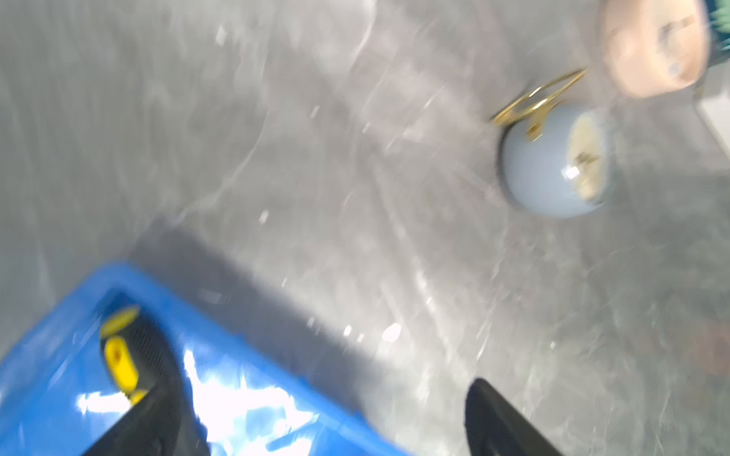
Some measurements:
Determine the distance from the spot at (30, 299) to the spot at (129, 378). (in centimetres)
distance from the spot at (30, 299) to the spot at (129, 378) is roughly 5.9 centimetres

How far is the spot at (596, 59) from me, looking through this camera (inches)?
The spot at (596, 59) appears at a camera distance of 14.9 inches.

